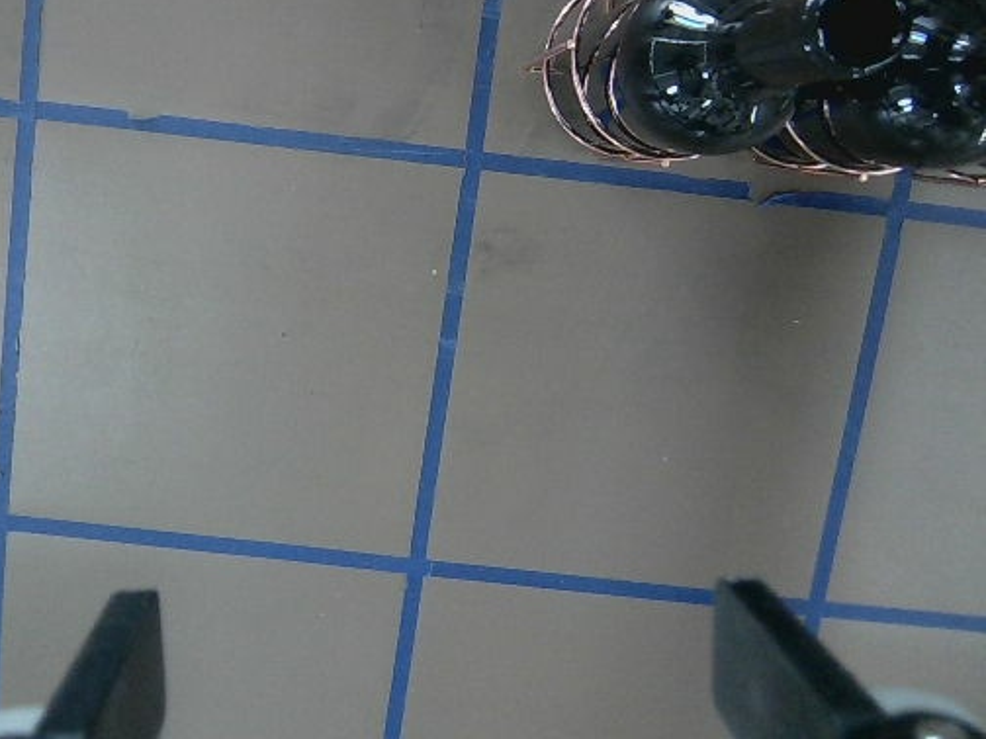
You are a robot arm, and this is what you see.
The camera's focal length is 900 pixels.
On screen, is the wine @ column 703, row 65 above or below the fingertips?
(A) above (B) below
(A)

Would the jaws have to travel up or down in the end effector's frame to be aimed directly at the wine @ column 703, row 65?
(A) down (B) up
(B)

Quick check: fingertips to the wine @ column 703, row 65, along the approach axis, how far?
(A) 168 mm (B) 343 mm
(A)

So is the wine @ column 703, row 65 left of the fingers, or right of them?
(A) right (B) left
(A)

